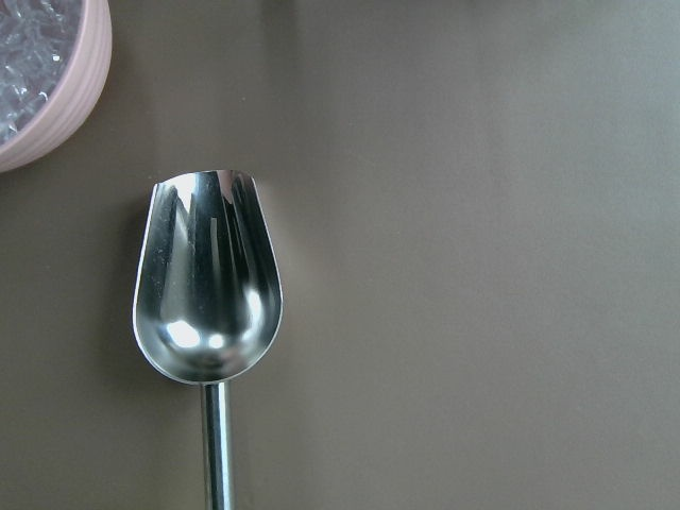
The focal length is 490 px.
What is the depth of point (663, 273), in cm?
34.2
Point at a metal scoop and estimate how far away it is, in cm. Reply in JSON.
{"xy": [206, 308], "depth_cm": 32.9}
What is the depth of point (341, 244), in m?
0.349
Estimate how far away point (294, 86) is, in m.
0.351
